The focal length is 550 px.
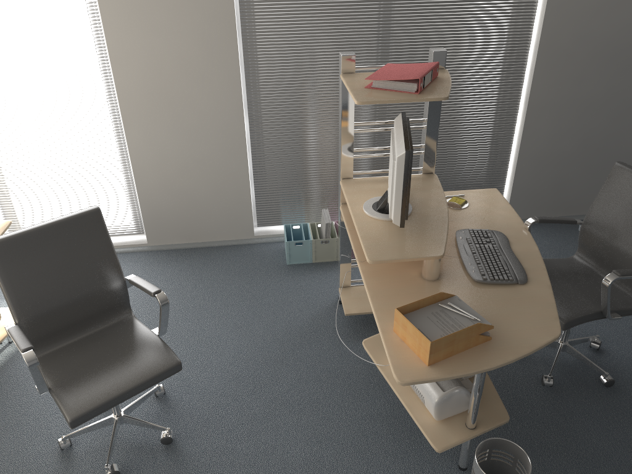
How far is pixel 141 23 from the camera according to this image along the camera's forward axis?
10.9 feet

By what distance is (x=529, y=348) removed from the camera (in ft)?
6.90

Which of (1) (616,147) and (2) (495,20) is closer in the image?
(2) (495,20)

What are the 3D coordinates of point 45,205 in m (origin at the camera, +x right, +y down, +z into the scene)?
(-1.95, -0.22, 3.94)

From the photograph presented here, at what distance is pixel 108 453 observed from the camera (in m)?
2.59

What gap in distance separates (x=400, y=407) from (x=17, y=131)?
3005 millimetres

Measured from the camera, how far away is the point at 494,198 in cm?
317

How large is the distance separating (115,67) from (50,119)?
595mm

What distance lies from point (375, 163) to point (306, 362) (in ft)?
5.47

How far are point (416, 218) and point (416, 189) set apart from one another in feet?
1.04

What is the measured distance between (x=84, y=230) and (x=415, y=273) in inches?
59.4

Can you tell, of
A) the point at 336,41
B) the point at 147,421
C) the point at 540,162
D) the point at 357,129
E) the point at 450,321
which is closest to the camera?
the point at 450,321

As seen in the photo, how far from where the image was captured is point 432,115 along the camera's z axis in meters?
2.93

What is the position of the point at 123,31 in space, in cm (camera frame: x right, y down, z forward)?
(-118, -125, 334)

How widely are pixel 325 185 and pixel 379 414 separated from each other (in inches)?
74.0

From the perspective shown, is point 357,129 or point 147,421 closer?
point 147,421

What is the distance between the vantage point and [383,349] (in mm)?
2762

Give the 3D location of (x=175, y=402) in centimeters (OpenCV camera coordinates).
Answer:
(-73, 86, 285)

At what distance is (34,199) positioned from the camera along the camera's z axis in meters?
3.90

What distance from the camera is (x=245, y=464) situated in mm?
2524

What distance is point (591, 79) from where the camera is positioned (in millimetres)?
3839

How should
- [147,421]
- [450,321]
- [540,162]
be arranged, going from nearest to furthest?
[450,321], [147,421], [540,162]

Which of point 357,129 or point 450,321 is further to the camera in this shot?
point 357,129
